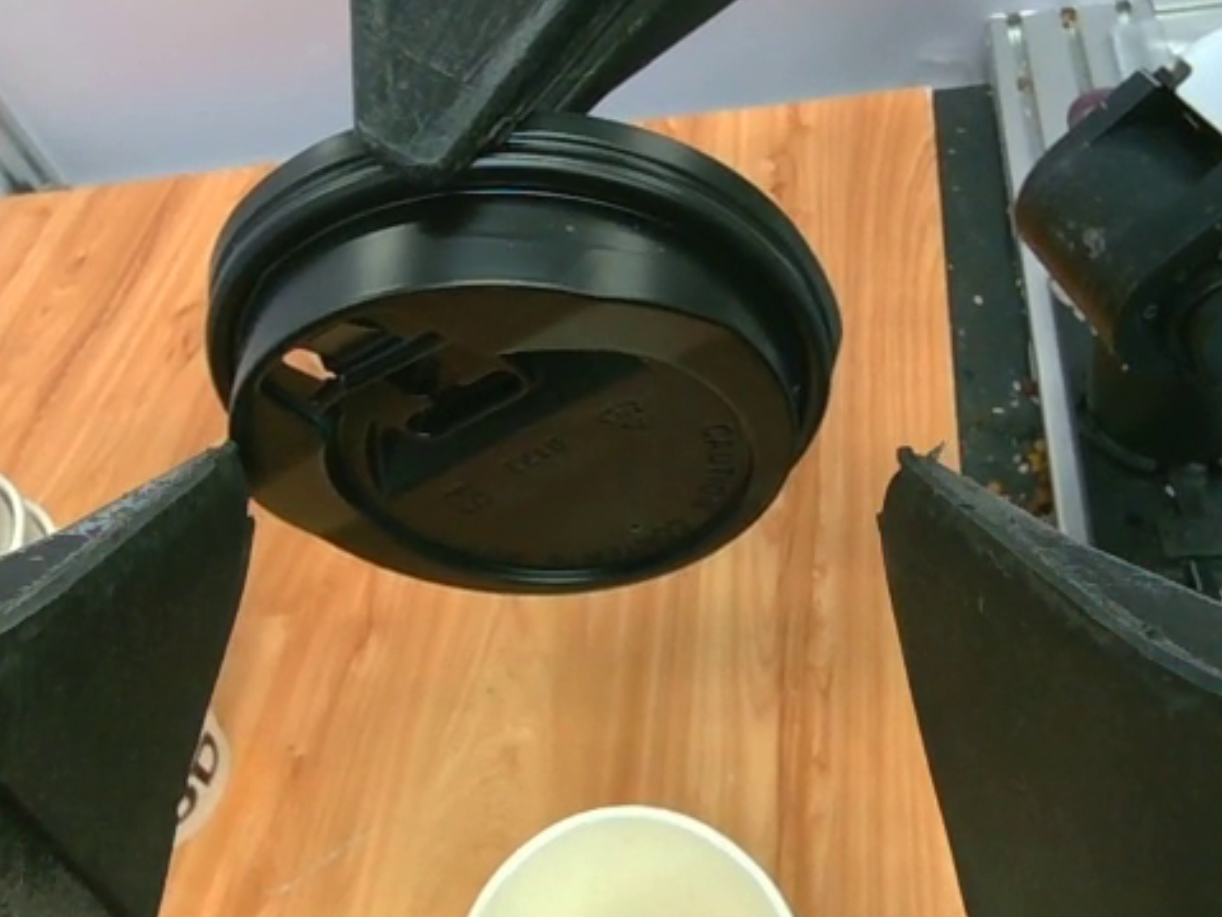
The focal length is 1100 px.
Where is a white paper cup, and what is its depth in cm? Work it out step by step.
Location: (627, 877)
Edges: (492, 877), (767, 877)
Size in pixels = 767 − 492 = 275 px
True size ≈ 7.0 cm
Distance from the camera = focal length × true size / size in pixels = 1100 × 7.0 / 275 = 28.0 cm
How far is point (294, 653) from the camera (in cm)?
47.9
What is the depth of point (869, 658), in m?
0.411
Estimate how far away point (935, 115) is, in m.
0.629
